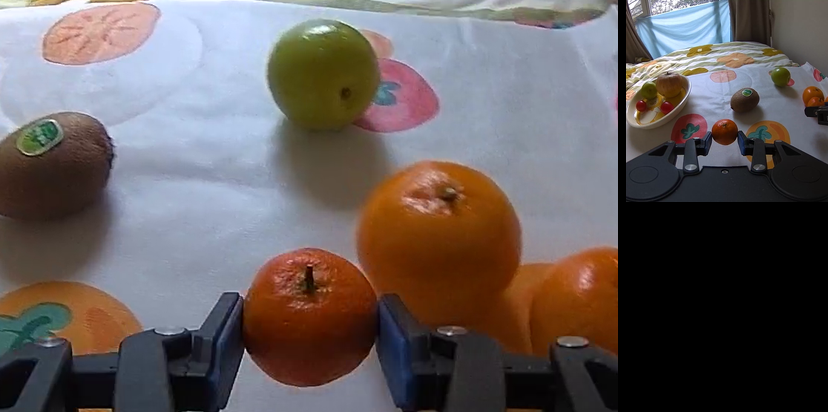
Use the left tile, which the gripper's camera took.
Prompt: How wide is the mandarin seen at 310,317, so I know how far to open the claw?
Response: Looks like 3.1 cm.

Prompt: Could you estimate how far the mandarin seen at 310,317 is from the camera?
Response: 11.9 cm from the camera.

